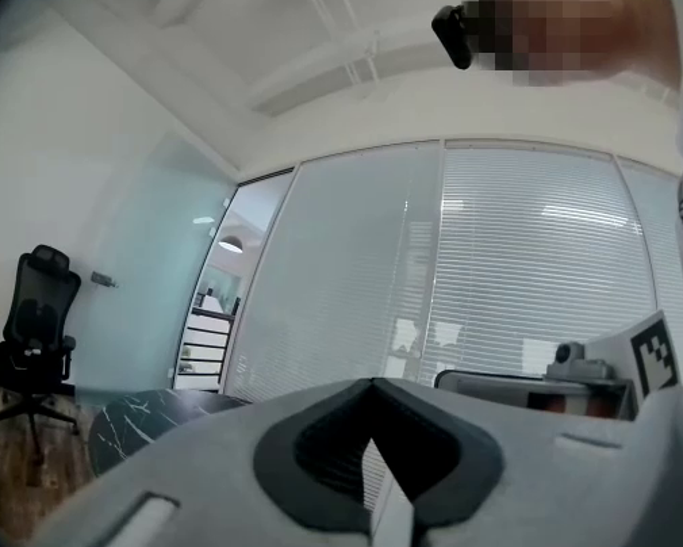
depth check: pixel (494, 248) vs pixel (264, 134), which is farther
pixel (264, 134)
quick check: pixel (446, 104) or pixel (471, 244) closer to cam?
pixel (471, 244)
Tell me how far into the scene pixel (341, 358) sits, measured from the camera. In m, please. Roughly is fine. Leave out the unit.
0.88
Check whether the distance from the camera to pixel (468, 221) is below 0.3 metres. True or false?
false
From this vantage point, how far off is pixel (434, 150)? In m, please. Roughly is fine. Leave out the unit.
1.03
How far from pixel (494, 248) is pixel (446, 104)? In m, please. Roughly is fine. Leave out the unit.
1.16
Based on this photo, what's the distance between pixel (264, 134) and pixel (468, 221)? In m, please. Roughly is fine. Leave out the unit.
2.49
